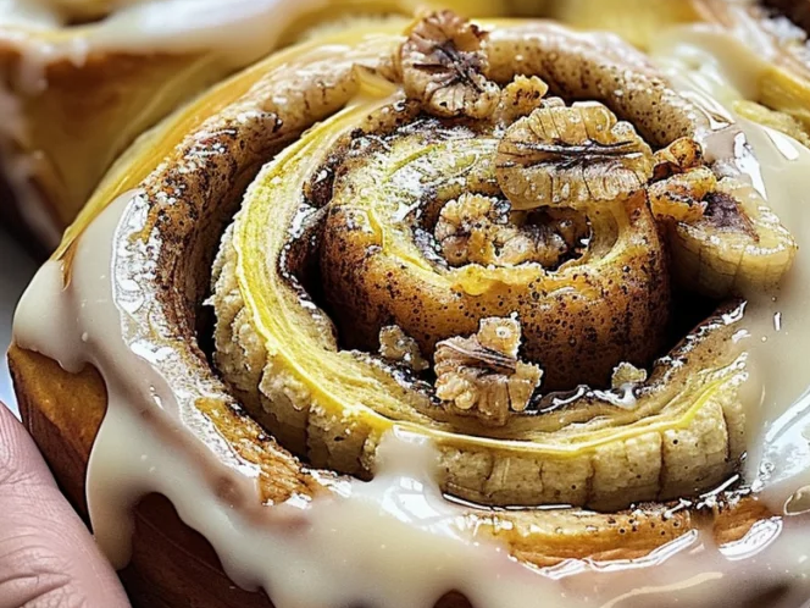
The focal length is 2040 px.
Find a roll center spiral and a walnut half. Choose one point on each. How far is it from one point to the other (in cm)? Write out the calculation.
Roll center spiral: at (497, 277), depth: about 25.1 cm
Walnut half: at (571, 156), depth: about 25.7 cm
Offset across the image: about 1.7 cm
Depth offset = 25.7 - 25.1 = 0.6 cm
Straight-line distance = sqrt(offset across the image^2 + depth offset^2) = sqrt(1.7^2 + 0.6^2) = 1.8 cm
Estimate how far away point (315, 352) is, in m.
0.251
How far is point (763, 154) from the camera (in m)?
0.275
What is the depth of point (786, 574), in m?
0.244
